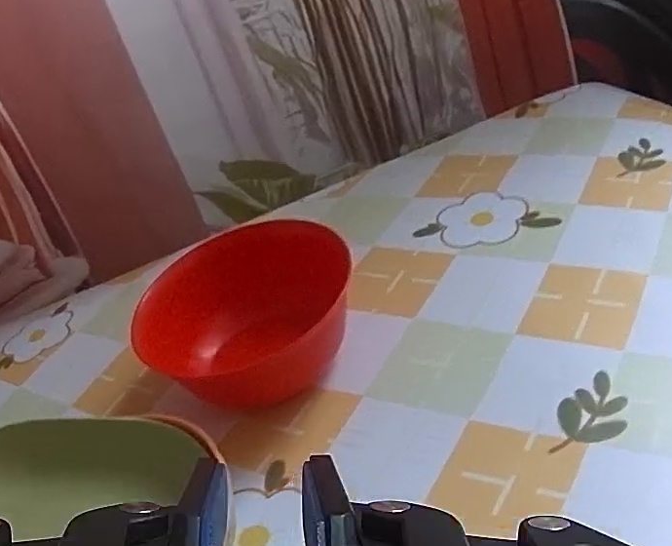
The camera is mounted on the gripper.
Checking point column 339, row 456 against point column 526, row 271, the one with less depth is point column 339, row 456.
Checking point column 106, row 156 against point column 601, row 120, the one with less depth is point column 601, row 120.
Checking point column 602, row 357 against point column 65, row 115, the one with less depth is point column 602, row 357.
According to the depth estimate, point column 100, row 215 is 24.8 inches from the camera.
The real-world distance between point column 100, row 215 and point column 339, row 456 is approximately 15.4 inches.
